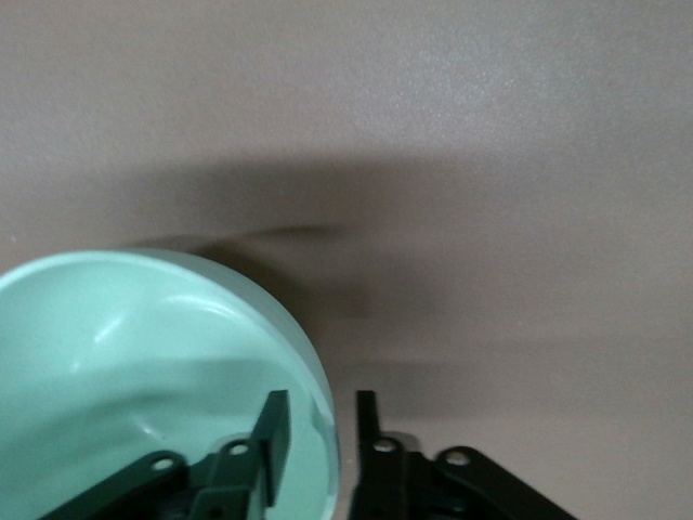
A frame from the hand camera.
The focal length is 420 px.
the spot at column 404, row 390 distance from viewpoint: 0.184 m
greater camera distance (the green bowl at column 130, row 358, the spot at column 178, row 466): the green bowl at column 130, row 358
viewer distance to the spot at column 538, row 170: 0.155 m
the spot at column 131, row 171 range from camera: 0.167 m
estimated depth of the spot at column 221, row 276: 0.142 m
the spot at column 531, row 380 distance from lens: 0.178 m
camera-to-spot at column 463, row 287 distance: 0.169 m
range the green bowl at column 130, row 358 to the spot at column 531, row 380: 0.174 m
